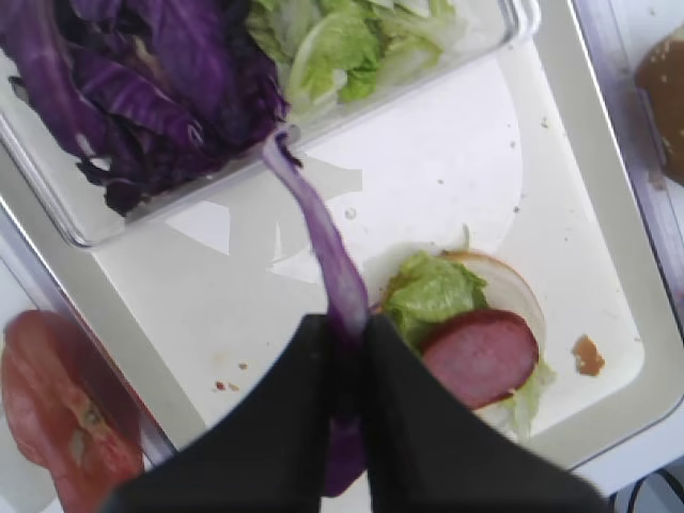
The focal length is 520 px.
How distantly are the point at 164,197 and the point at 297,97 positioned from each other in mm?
73

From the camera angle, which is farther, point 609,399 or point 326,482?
point 609,399

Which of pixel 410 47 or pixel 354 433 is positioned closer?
pixel 354 433

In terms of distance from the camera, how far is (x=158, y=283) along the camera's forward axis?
0.253 m

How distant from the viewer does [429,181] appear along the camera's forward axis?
26.1 centimetres

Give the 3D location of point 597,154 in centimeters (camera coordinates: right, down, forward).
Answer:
(12.6, -3.8, 26.1)

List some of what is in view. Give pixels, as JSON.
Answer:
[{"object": "purple cabbage strip", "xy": [322, 224]}]

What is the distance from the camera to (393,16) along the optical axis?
0.732 ft

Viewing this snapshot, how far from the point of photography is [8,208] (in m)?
0.236

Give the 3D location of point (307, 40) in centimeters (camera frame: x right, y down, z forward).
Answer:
(-1.4, -7.6, 20.8)

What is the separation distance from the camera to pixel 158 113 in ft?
0.697

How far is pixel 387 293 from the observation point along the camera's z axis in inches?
10.09

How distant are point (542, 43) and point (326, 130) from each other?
0.111 metres

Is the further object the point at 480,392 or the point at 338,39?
the point at 480,392

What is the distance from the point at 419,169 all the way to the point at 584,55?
90mm

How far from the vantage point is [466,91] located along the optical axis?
25.4 cm

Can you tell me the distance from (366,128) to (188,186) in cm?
8.7

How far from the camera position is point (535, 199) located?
272 mm
